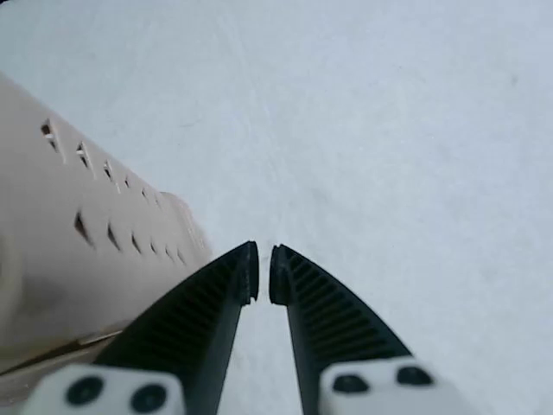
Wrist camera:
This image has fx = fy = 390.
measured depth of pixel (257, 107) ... 0.251 m.
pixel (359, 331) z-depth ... 0.093 m.
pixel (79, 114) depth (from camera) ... 0.263 m.
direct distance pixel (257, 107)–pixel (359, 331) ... 0.187 m.
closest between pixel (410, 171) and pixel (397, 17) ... Pixel (410, 171).
